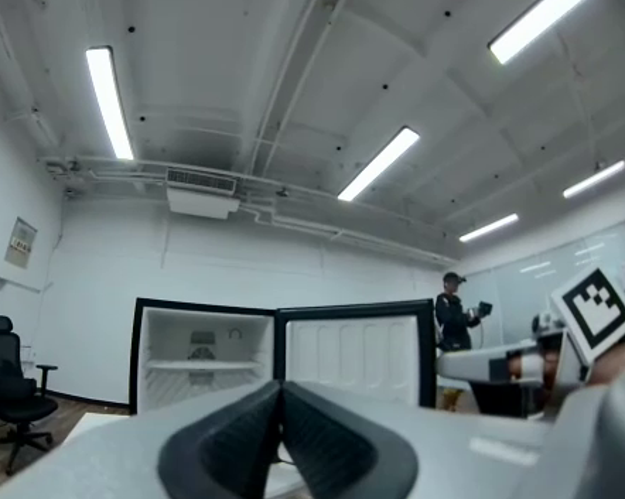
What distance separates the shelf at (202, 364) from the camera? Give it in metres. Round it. 0.6 m
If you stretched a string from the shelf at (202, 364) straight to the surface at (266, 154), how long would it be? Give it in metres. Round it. 2.8 m
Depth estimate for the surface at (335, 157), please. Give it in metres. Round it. 3.2 m
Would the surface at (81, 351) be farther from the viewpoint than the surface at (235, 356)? yep
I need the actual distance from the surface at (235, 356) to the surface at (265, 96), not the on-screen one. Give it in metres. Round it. 2.4 m
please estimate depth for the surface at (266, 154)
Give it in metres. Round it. 2.8 m
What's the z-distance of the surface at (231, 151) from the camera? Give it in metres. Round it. 2.7 m
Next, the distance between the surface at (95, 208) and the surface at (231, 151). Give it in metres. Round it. 2.3 m
